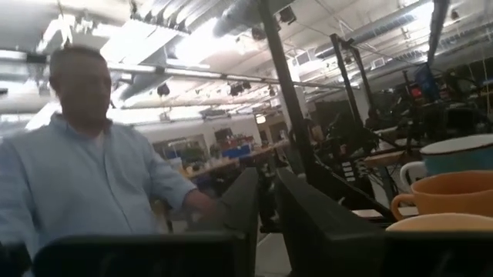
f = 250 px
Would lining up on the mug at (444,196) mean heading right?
yes
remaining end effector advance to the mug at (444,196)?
about 12.4 centimeters
